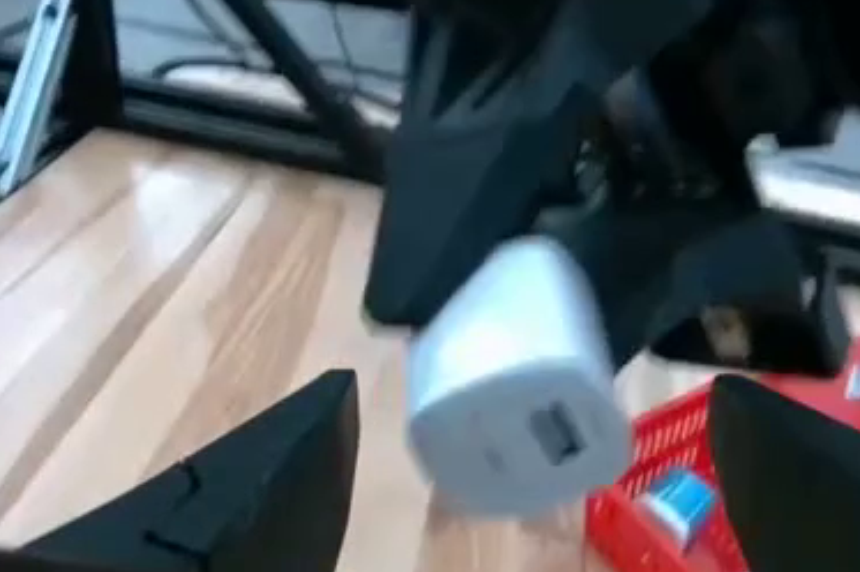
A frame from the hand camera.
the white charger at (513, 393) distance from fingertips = 1.4 centimeters
